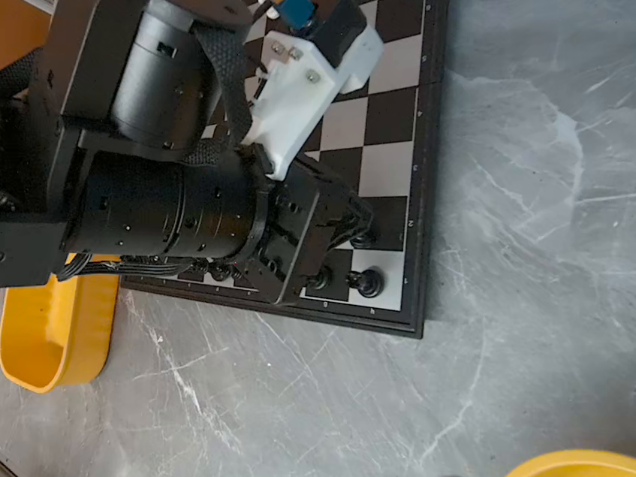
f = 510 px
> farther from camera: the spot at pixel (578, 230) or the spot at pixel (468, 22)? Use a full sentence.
Of the pair the spot at pixel (578, 230) and the spot at pixel (468, 22), the one farther out is the spot at pixel (468, 22).
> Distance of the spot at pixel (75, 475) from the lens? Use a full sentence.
In this image, the depth of the spot at pixel (75, 475) is roughly 0.532 m.
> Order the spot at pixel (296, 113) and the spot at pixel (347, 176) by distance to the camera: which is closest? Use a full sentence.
Checking the spot at pixel (296, 113) against the spot at pixel (347, 176), the one with less depth is the spot at pixel (296, 113).
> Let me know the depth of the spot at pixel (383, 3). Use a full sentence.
The camera is separated from the spot at pixel (383, 3) by 0.400 m.
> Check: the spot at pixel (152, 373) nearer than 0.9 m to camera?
yes
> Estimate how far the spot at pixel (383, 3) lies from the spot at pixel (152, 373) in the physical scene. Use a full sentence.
From the spot at pixel (152, 373) to the spot at pixel (383, 3) it is 0.375 m.
